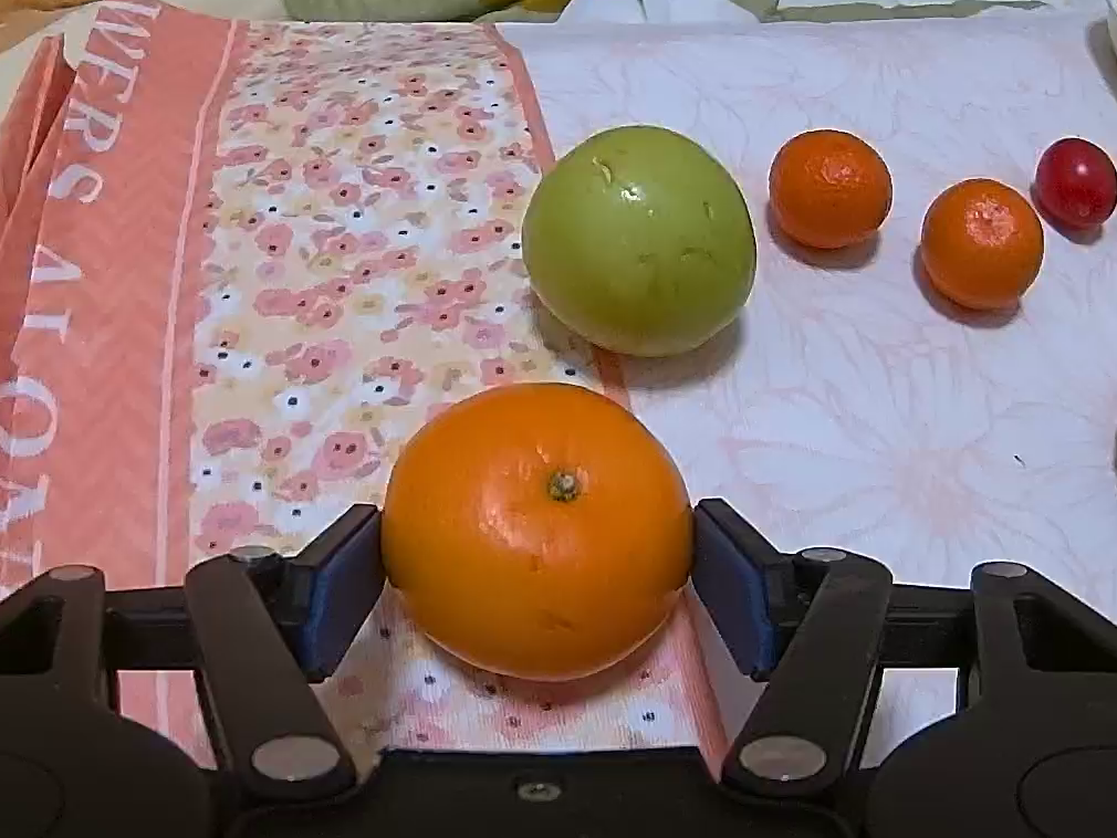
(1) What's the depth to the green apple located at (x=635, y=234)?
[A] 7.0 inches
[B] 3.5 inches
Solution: A
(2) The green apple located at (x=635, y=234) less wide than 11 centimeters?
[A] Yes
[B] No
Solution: A
